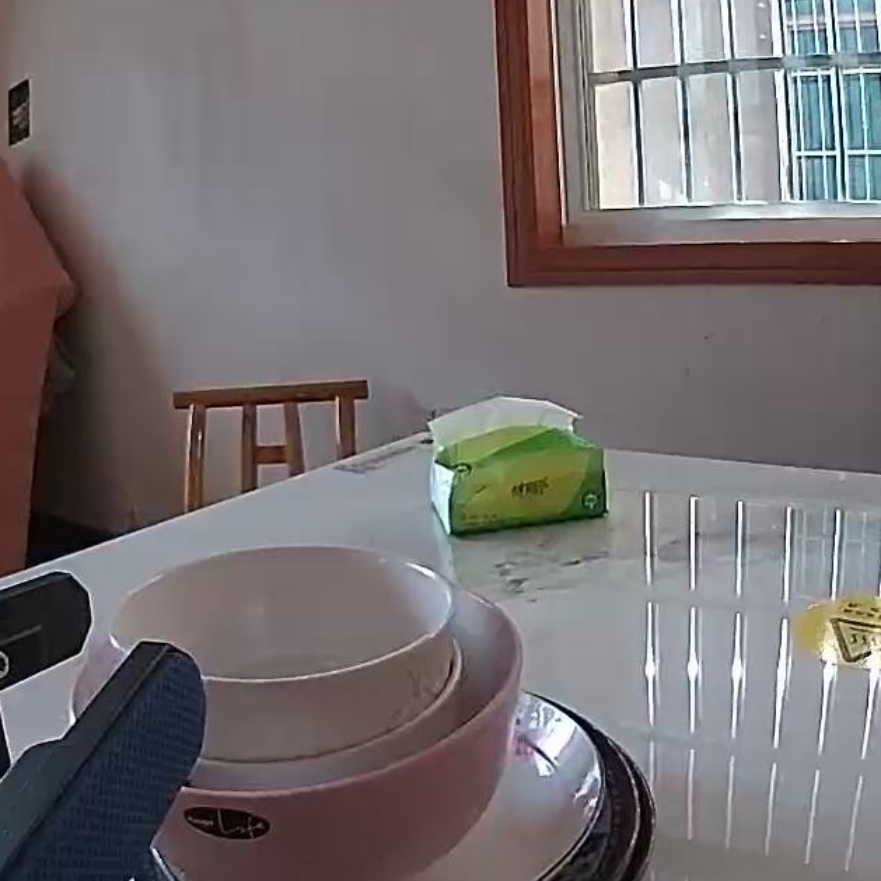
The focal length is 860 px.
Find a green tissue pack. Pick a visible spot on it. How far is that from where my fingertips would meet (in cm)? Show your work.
Where the fingertips would meet: at (573, 638), depth ≈ 12.9 cm
Green tissue pack: at (517, 462), depth ≈ 68.7 cm
Ahead = object depth - fingertip depth = 68.7 - 12.9 = 55.8 cm
Right of the fingertips ≈ -4.0 cm
Down from the fingertips ≈ 1.3 cm
Distance = sqrt(ahead^2 + right^2 + down^2) = sqrt(55.8^2 + (-4.0)^2 + 1.3^2) = 56.0 cm
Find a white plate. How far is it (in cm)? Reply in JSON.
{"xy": [549, 797], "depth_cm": 29.0}
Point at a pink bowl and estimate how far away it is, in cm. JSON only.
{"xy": [355, 835], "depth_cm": 20.0}
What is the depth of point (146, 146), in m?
1.98
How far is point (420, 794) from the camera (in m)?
0.21
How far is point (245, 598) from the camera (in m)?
0.29
